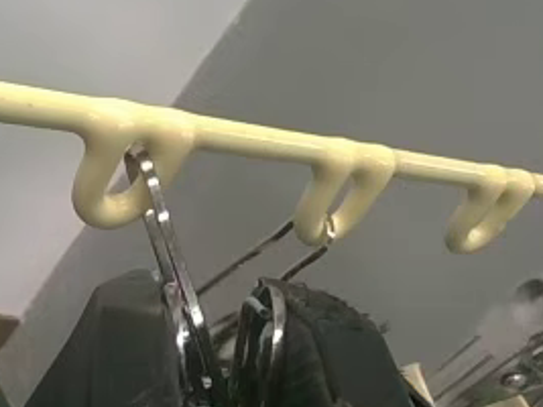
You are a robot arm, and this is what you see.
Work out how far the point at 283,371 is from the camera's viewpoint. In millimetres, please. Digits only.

86

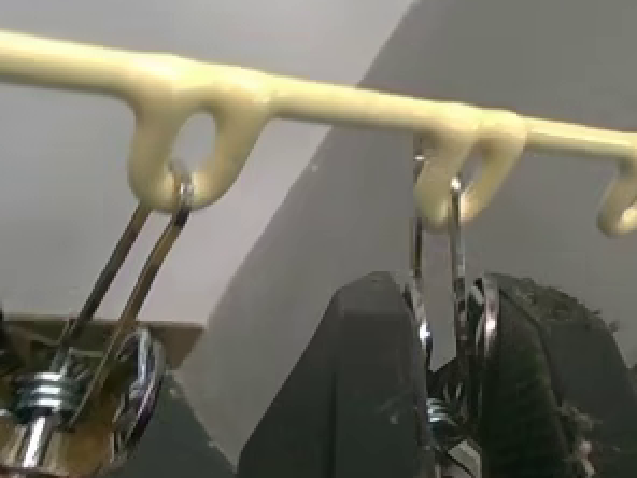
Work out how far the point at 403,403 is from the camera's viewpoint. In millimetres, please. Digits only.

70

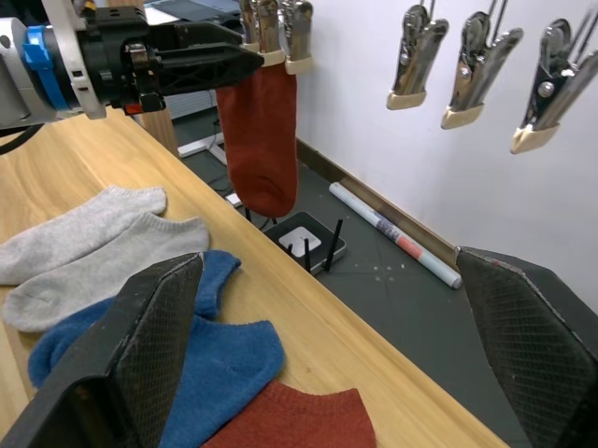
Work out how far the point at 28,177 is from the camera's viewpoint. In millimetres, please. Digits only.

511

